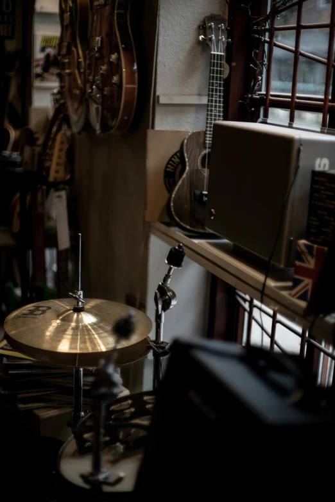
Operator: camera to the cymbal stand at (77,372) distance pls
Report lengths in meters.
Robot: roughly 2.20 m
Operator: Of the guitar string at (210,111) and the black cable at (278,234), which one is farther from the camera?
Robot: the guitar string
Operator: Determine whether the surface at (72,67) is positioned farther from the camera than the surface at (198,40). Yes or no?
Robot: yes
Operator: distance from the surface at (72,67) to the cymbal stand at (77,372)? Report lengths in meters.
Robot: roughly 1.62 m
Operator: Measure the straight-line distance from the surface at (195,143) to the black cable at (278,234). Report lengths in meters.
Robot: roughly 0.69 m
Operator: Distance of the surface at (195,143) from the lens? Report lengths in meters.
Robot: roughly 2.54 m
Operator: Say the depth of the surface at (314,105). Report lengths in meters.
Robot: roughly 2.30 m
